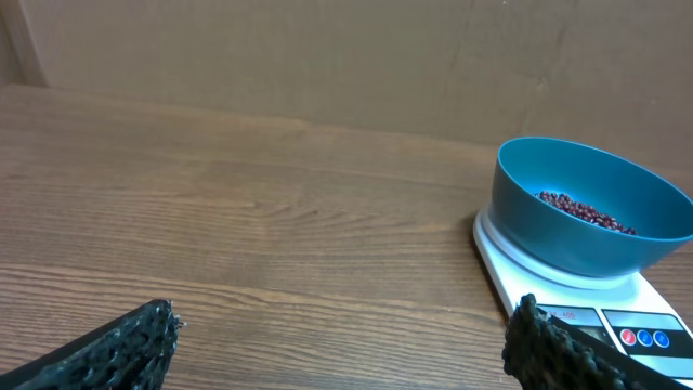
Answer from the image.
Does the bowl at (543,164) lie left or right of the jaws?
Right.
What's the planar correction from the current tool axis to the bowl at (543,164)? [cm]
The sideways and vertical offset from the gripper's axis to the bowl at (543,164) is 22.0 centimetres to the right and 7.0 centimetres down.
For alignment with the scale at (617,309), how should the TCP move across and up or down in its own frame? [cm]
Shift 23.3 centimetres to the right and 14.8 centimetres down.
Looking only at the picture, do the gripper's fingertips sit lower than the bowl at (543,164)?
Yes.
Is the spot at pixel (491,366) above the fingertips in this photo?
No.
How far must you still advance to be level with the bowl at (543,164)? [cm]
About 30.0 centimetres along the axis.
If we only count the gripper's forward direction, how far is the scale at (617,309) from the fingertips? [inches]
That'd be 6.2 inches.
